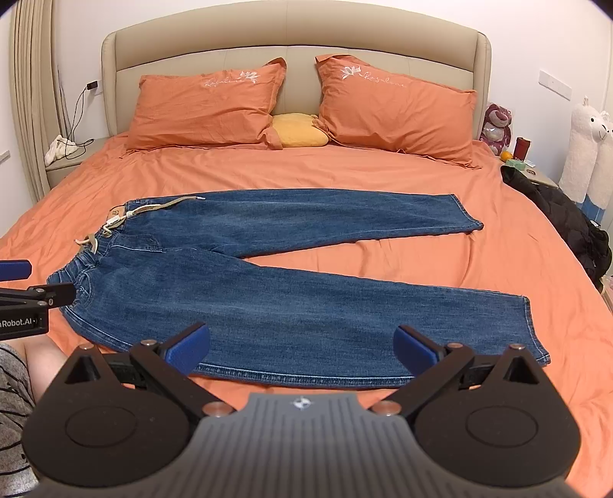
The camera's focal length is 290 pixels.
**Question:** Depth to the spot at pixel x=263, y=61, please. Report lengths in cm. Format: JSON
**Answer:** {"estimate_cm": 101.8}

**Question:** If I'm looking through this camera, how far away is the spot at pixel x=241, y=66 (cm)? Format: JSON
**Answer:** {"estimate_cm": 102.9}

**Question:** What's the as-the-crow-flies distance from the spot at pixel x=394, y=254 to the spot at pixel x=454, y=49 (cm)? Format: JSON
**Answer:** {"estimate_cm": 116.5}

